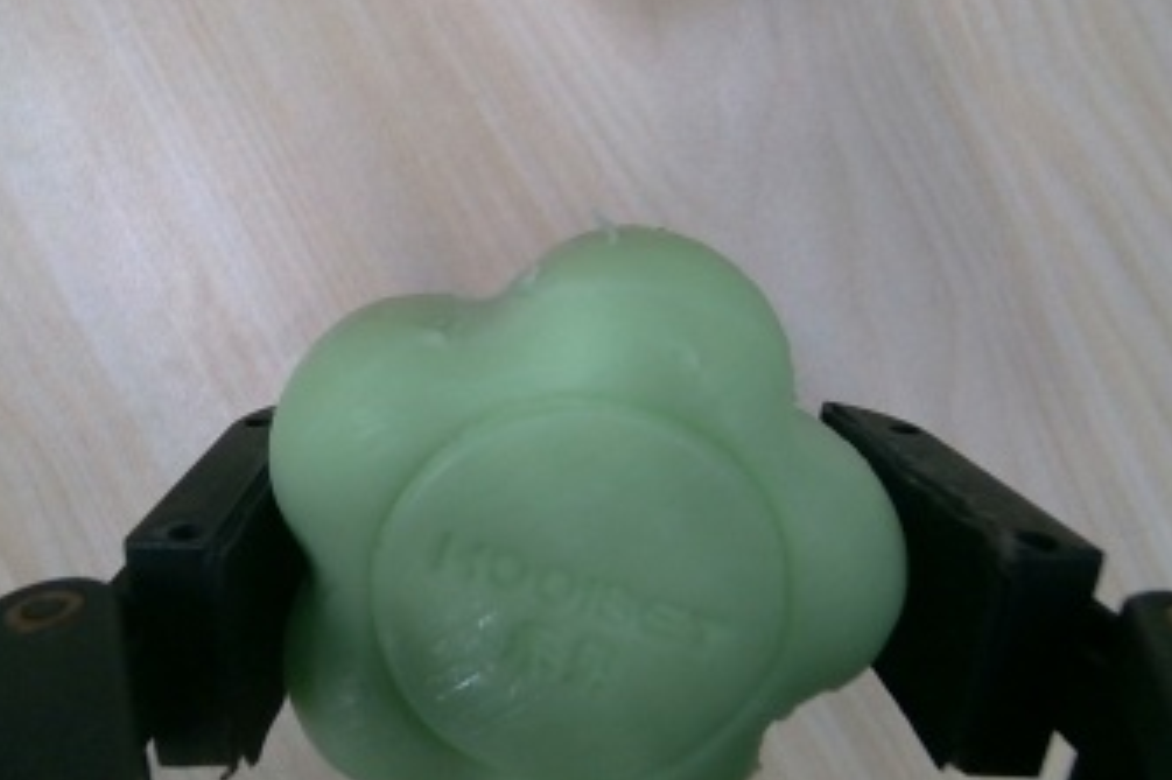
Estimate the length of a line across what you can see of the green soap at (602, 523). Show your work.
Physical size: about 5.5 cm
Edges: (305, 547), (888, 501)
Size in pixels = sqrt((888 - 305)^2 + (547 - 501)^2) = 585 px
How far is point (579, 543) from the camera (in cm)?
6.4
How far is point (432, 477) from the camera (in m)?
0.065
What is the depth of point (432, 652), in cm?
6.8
